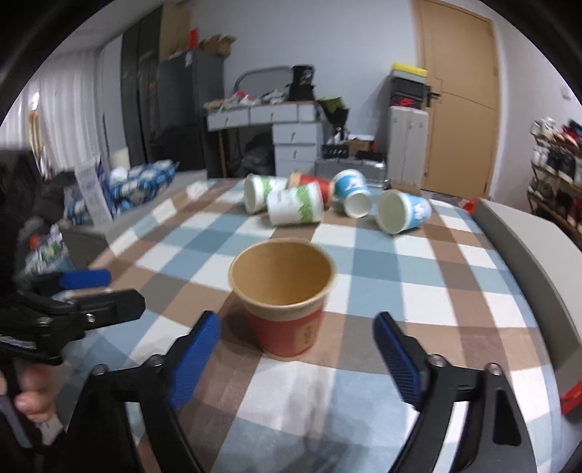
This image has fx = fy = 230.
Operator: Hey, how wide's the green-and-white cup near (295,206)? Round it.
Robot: 6 centimetres
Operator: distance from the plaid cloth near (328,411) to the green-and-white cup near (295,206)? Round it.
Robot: 28 centimetres
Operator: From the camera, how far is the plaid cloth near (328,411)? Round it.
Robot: 14 centimetres
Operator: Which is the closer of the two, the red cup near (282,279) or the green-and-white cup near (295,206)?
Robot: The red cup
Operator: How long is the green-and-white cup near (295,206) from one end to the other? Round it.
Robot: 9 centimetres
